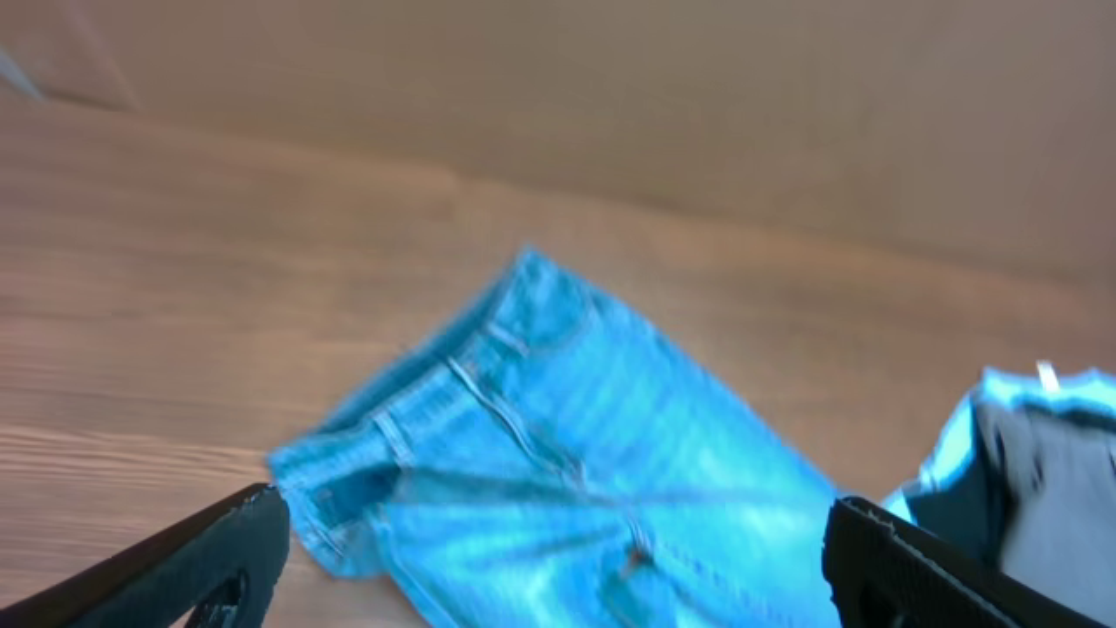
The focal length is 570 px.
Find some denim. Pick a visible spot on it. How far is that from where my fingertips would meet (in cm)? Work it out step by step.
Where the fingertips would meet: at (554, 515), depth ≈ 9.5 cm
Denim: at (544, 473), depth ≈ 55.0 cm
Ahead = object depth - fingertip depth = 55.0 - 9.5 = 45.5 cm
Right of the fingertips ≈ -1.4 cm
Down from the fingertips ≈ 12.0 cm
Total distance = √(ahead² + right² + down²) = √(45.5² + (-1.4)² + 12.0²) = 47.1 cm
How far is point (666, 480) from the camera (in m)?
0.584
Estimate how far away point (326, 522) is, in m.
0.496
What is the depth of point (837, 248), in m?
0.822
